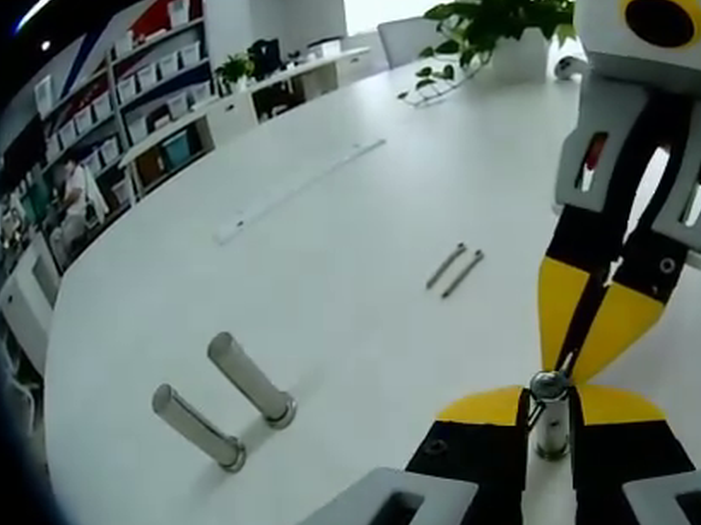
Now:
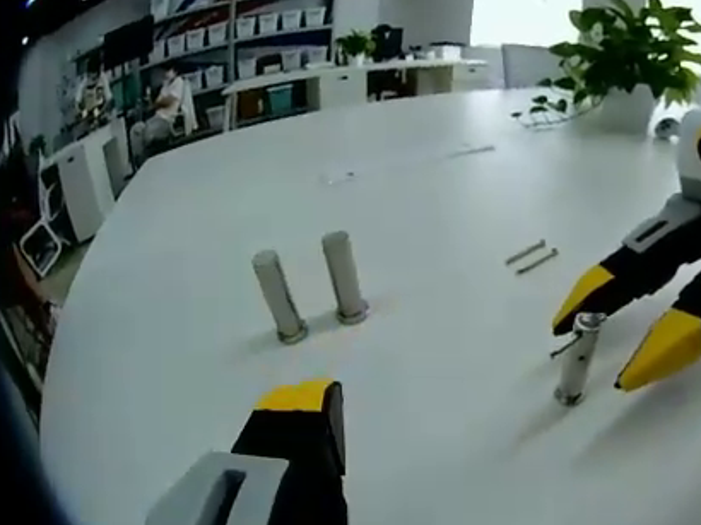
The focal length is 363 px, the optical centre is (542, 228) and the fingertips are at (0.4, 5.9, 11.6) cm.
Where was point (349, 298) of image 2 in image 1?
[266, 400]
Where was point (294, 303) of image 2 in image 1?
[214, 428]
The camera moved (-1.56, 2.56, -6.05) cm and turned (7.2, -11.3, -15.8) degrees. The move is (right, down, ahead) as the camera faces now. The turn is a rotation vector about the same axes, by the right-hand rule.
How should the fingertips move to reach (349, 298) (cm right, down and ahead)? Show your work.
Same point in image 1: (266, 400)
Lens distortion: too large to triangulate
Depth ≈ 22.2 cm
Right of the camera ≈ -13.3 cm
Down from the camera ≈ 4.8 cm
From the fingertips = (right, down, depth) - fingertips = (-13.3, 4.8, 22.2) - (0.4, 5.9, 11.6) = (-13.7, -1.1, 10.6) cm
Between the fingers? no
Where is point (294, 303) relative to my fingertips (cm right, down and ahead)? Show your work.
Same point in image 1: (214, 428)
Lens distortion: too large to triangulate
Depth ≈ 20.1 cm
Right of the camera ≈ -16.9 cm
Down from the camera ≈ 5.1 cm
From the fingertips = (right, down, depth) - fingertips = (-16.9, 5.1, 20.1) - (0.4, 5.9, 11.6) = (-17.3, -0.8, 8.5) cm
Between the fingers? no
